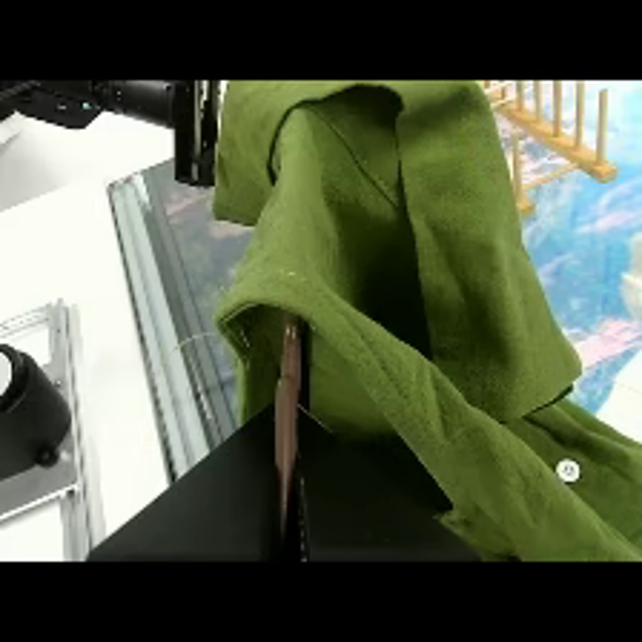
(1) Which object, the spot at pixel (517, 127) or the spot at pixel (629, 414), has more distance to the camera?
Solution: the spot at pixel (517, 127)
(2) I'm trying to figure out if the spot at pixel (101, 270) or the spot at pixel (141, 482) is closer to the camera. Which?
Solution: the spot at pixel (141, 482)
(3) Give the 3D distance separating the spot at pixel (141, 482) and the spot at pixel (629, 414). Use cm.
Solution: 42.3 centimetres
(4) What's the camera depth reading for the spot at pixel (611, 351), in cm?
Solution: 56.8 centimetres
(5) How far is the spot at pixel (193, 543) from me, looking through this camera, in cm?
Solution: 10.0 centimetres
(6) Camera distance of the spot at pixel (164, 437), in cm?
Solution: 65.2 centimetres
